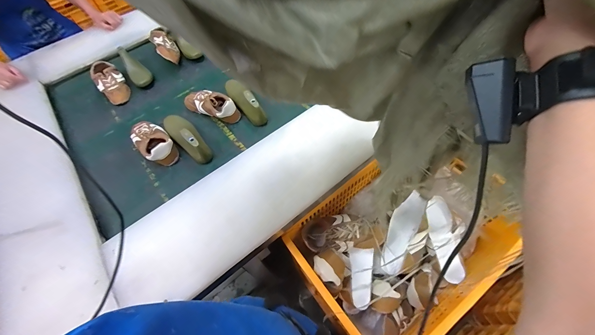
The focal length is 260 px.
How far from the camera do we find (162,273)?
1.814ft

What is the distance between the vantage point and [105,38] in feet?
3.57

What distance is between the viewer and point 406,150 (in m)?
0.50

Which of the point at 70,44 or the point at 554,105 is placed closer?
the point at 554,105

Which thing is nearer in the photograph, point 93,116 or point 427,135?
point 427,135

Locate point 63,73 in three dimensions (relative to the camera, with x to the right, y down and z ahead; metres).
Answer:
(-0.939, -0.375, 1.030)

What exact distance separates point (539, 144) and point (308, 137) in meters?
0.56

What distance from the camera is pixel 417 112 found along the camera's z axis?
45.4 centimetres

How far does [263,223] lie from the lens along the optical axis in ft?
2.03

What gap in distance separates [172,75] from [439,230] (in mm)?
1098

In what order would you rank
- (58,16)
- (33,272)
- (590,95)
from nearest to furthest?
(590,95)
(33,272)
(58,16)

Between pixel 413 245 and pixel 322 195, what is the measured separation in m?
0.29

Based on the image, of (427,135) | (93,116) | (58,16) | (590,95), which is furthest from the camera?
(58,16)

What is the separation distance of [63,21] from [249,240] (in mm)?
1387

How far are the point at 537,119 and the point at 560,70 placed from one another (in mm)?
36

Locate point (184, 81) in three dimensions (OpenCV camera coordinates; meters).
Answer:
(-0.443, -0.335, 1.008)

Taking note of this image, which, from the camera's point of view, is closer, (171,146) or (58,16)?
(171,146)

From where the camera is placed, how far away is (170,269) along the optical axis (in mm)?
561

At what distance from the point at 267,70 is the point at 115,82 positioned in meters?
0.84

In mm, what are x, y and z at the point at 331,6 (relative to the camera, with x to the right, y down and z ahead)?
(30, -142, 226)

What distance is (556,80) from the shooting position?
0.610 ft

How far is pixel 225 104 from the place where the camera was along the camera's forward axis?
0.81 metres

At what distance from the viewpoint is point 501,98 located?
21.0 centimetres
